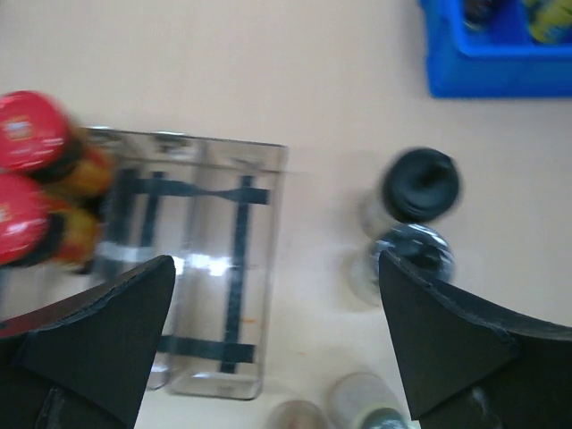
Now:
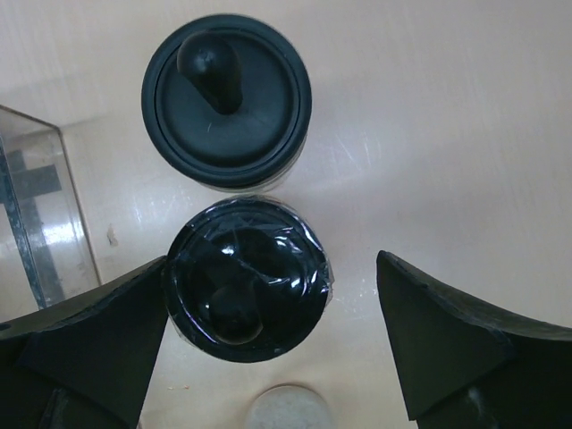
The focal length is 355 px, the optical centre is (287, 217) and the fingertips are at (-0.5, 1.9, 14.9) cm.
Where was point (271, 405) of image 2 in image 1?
[357, 383]
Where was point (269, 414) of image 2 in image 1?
[355, 387]
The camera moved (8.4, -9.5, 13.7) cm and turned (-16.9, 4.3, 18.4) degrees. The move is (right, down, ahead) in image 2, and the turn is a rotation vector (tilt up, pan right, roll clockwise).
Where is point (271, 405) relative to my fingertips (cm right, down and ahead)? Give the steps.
Same point in image 1: (357, 383)
Lens distortion: small
With the camera's turn undone = (357, 383) rotated by (16.9, -4.3, -18.4) degrees = (354, 245)
Disparity in y = 245 - 405 = -160 px
Pixels from centre = 245 - 217 = 28 px
Depth = (focal length × move down - pixels from centre × move ahead) / disparity = (355 × (-9.5) - 28 × 13.7) / (-160) = (-3372.5 - 383.6) / (-160) = -3756.1 / (-160) = 23.5 cm
Right of the camera ≈ -1.1 cm
Down from the camera ≈ 12.7 cm
Offset = (right, down, depth) - fingertips = (-1.1, 12.7, 23.5) - (-0.5, 1.9, 14.9) = (-0.6, 10.8, 8.6) cm
Is that point where the fingertips would close? no
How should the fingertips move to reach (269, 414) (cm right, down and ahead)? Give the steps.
Same point in image 1: (355, 387)
Lens distortion: small
With the camera's turn undone = (355, 387) rotated by (16.9, -4.3, -18.4) degrees = (353, 249)
Disparity in y = 249 - 414 = -165 px
Pixels from centre = 249 - 217 = 32 px
Depth = (focal length × move down - pixels from centre × move ahead) / disparity = (355 × (-9.5) - 32 × 13.7) / (-165) = (-3372.5 - 438.4) / (-165) = -3810.9 / (-165) = 23.1 cm
Right of the camera ≈ -1.2 cm
Down from the camera ≈ 13.0 cm
Offset = (right, down, depth) - fingertips = (-1.2, 13.0, 23.1) - (-0.5, 1.9, 14.9) = (-0.7, 11.1, 8.2) cm
Is that point where the fingertips would close? no
